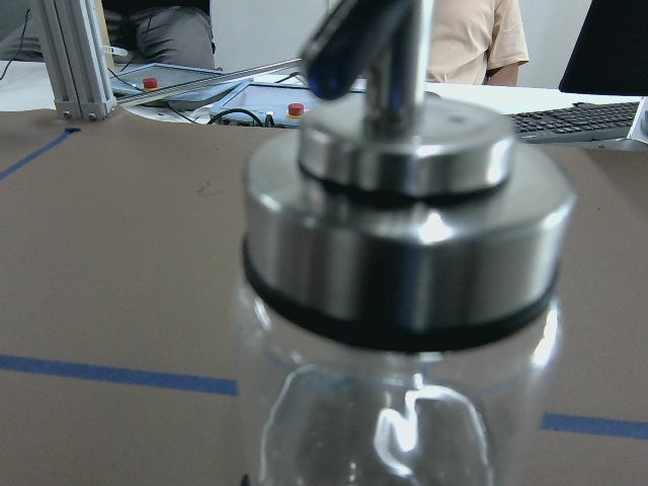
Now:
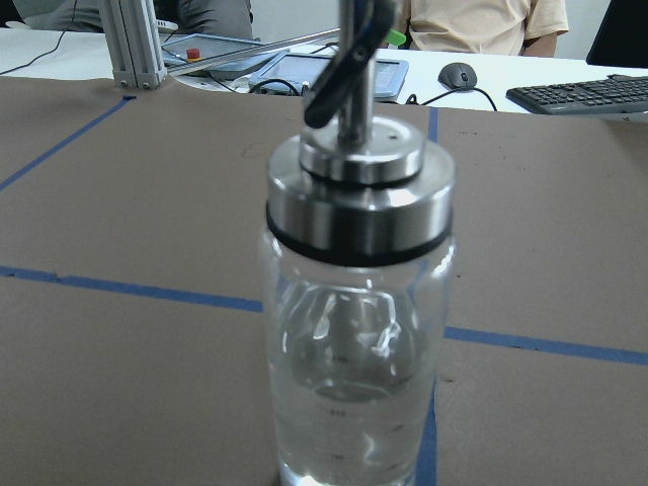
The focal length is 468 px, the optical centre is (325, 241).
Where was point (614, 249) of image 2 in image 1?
[622, 294]
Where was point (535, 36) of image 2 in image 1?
[496, 67]
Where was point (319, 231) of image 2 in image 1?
moved
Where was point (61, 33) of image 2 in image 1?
[7, 63]
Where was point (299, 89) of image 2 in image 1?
[262, 119]
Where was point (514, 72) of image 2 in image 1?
[482, 101]
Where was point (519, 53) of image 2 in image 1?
[483, 82]
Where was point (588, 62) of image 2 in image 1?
[561, 88]
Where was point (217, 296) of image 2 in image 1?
[163, 373]
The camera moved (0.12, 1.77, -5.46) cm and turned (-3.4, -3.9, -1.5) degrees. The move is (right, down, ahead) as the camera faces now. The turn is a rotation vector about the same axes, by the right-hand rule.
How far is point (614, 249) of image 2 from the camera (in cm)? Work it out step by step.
In image 1: (622, 294)
Lens distortion: small
With the camera's turn undone = (622, 294) rotated by (3.4, 3.9, 1.5) degrees = (666, 276)
Disparity in x = 666 - 614 = 52 px
Pixels from centre = 666 - 325 = 341 px
Depth = (focal length * move right - pixels from centre * move ahead) / disparity = (468 * 0.12 - 341 * (-5.46)) / 52 = (56.16 - (-1861.86)) / 52 = 1918.02 / 52 = 36.9 cm
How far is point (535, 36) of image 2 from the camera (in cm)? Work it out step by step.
In image 1: (496, 67)
Lens distortion: small
With the camera's turn undone = (496, 67) rotated by (3.4, 3.9, 1.5) degrees = (543, 34)
Disparity in x = 543 - 535 = 8 px, too small to triangulate
Estimated depth ≈ 146.5 cm
